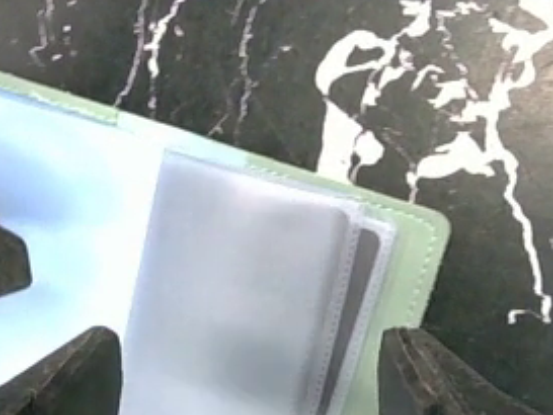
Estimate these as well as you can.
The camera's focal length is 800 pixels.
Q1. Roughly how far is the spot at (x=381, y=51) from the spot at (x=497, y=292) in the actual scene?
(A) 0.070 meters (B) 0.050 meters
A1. A

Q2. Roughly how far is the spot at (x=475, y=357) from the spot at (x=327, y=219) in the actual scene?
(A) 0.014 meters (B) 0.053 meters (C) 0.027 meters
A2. B

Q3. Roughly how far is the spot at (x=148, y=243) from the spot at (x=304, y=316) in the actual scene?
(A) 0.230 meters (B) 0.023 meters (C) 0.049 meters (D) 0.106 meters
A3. C

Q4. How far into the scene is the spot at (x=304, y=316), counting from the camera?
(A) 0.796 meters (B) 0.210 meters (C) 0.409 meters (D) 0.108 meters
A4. B

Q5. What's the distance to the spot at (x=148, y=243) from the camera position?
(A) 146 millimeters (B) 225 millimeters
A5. B

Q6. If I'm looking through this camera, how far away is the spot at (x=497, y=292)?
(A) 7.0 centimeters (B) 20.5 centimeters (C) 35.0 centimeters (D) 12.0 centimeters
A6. B

